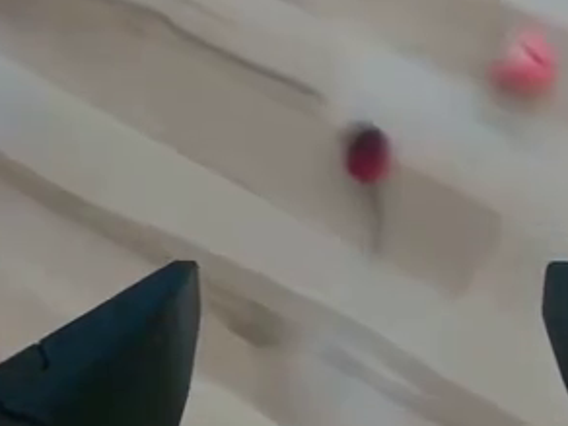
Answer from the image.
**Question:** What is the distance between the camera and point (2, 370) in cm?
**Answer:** 7.1

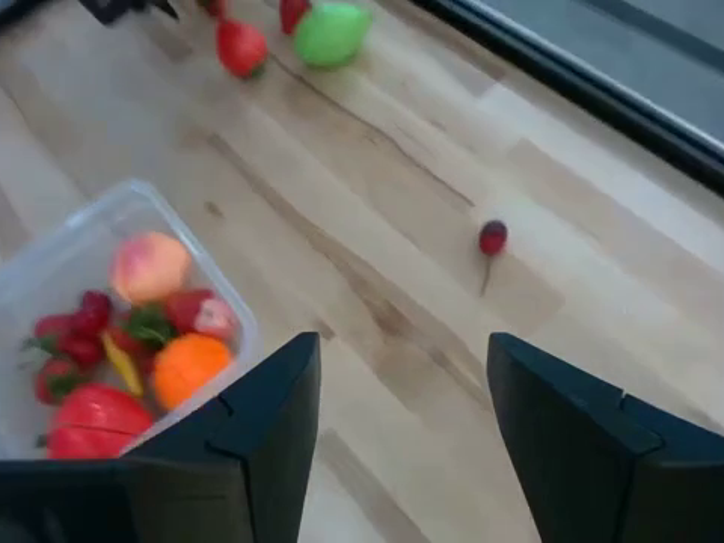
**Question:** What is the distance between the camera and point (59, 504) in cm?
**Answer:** 3.5

